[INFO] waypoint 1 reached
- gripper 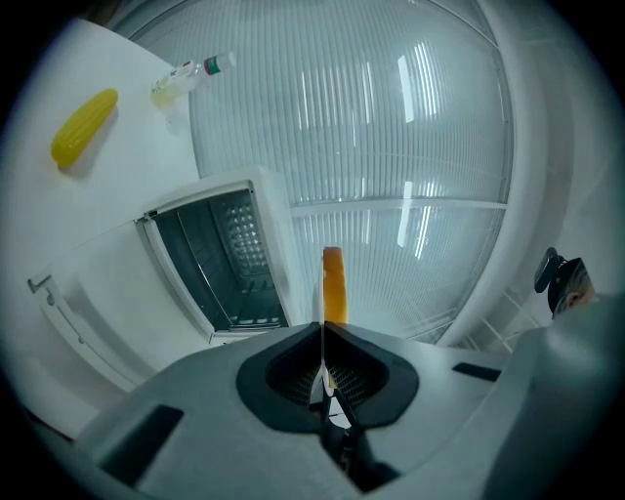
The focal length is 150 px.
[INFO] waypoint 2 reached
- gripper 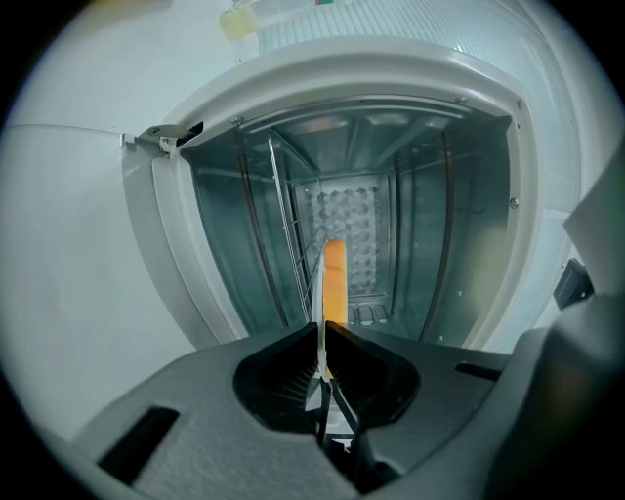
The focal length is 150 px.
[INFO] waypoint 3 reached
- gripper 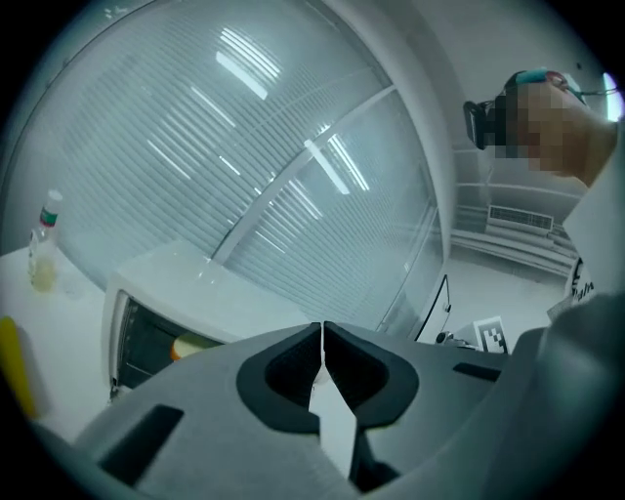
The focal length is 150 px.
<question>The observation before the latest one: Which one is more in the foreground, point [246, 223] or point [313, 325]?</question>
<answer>point [313, 325]</answer>
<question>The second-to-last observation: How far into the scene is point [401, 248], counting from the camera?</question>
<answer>about 24.6cm</answer>
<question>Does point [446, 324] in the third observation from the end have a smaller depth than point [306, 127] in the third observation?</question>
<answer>no</answer>
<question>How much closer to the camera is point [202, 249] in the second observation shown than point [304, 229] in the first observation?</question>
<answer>41.8cm</answer>
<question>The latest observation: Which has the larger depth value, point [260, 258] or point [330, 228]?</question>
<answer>point [330, 228]</answer>
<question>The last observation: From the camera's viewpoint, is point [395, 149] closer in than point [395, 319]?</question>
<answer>yes</answer>
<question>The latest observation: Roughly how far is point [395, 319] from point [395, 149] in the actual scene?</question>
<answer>about 126.8cm</answer>
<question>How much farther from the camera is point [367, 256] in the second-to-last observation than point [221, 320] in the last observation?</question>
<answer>16.1cm</answer>
